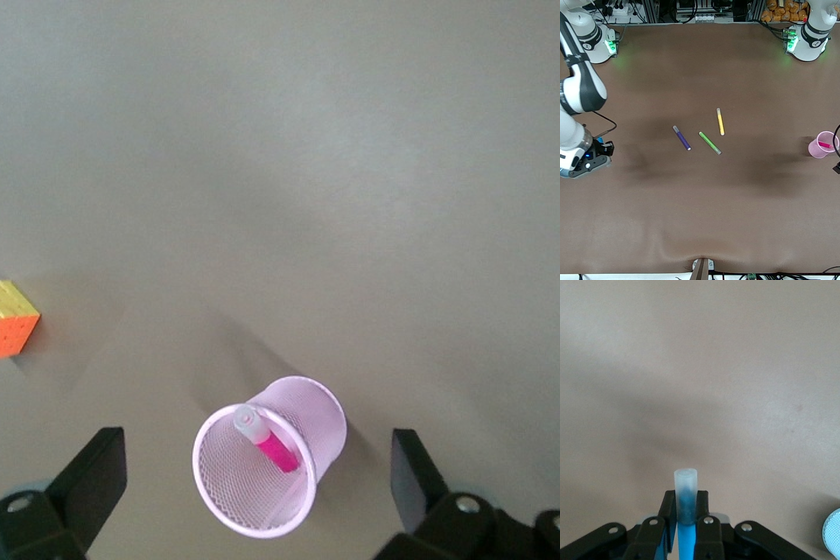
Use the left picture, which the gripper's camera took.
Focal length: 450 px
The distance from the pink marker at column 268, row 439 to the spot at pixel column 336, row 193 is 195 mm.
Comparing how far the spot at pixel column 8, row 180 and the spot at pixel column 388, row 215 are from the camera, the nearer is the spot at pixel column 388, row 215.
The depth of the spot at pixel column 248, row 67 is 387 mm.
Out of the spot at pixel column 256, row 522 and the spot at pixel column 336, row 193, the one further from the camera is the spot at pixel column 336, row 193.
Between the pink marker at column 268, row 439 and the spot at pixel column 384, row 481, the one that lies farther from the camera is the spot at pixel column 384, row 481.
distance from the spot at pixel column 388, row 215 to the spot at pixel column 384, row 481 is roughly 212 mm
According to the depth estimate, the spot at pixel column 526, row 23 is 308 mm from the camera.
